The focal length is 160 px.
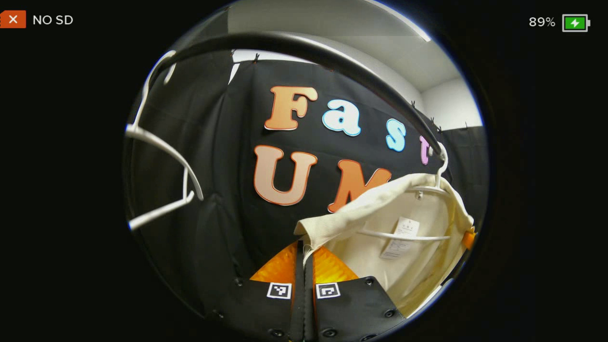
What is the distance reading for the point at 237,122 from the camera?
0.823 meters

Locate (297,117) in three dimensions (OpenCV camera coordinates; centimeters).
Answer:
(-3.4, -32.2, 76.3)

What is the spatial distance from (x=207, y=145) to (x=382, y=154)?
1.013 meters

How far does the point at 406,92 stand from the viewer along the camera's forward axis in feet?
5.014

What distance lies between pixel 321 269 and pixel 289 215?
0.717 m

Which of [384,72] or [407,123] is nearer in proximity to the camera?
[407,123]

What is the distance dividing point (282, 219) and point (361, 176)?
494 mm

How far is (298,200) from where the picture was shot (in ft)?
2.496

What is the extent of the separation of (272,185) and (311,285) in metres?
0.718

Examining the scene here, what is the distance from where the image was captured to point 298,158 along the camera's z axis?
74.9 cm

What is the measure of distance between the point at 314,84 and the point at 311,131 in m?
0.357

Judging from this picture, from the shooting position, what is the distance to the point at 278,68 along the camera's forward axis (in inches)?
31.31

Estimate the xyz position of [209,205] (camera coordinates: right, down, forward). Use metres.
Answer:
(-0.590, 0.239, 0.802)

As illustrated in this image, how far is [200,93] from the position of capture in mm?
576

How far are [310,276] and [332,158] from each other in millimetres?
697

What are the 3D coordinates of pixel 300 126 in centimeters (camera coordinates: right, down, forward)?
(-1.6, -25.8, 75.8)

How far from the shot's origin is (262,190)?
780 millimetres

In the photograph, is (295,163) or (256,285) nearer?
(256,285)

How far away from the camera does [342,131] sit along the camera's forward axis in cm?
75.9

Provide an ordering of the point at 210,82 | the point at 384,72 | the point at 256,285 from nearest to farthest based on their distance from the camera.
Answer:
the point at 256,285, the point at 210,82, the point at 384,72

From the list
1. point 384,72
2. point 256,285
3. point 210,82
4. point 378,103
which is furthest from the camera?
point 384,72

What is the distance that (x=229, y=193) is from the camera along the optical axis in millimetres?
841
